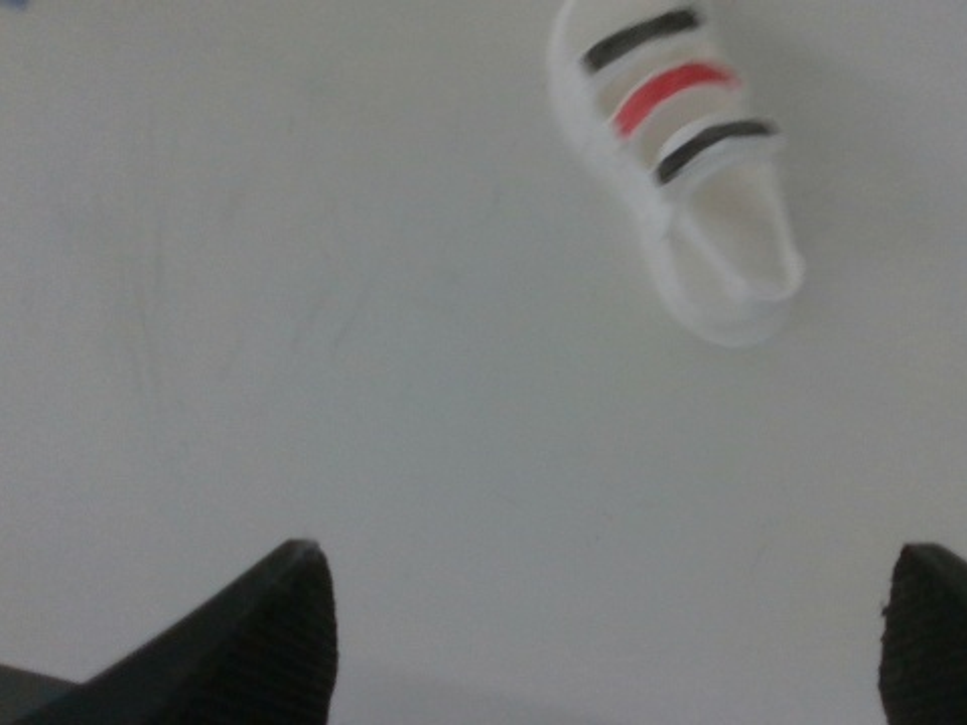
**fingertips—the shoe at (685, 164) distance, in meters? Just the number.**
0.168

